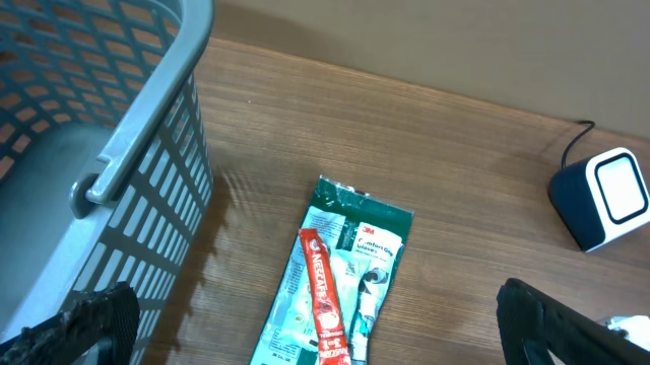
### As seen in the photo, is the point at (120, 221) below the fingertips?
no

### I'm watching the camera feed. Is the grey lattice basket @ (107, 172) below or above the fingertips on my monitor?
above

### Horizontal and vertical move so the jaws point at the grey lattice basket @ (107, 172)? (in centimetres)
10.0 centimeters left, 1.0 centimeters up

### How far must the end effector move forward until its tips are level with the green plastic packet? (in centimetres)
about 29.5 centimeters

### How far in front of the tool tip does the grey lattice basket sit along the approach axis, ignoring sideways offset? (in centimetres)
about 6.6 centimeters

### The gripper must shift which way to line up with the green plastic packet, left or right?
right

